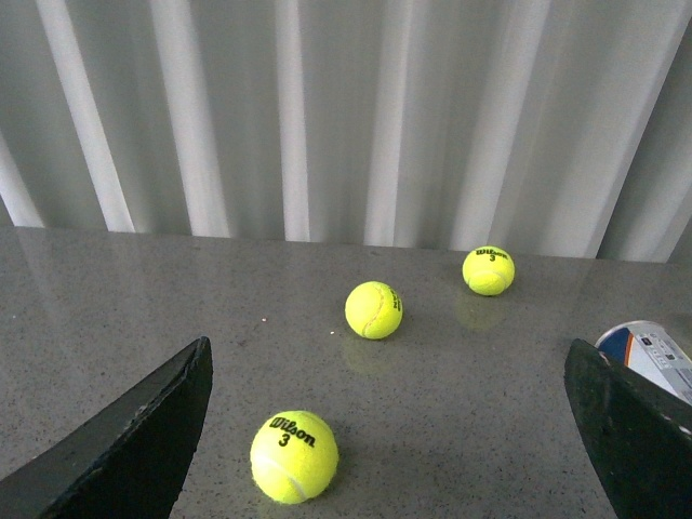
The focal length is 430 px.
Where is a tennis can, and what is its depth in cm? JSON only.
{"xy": [649, 350], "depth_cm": 38.5}
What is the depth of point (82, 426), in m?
0.070
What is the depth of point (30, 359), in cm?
46.1
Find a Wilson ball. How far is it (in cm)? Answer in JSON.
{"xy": [293, 457], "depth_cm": 31.5}
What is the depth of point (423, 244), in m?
0.738
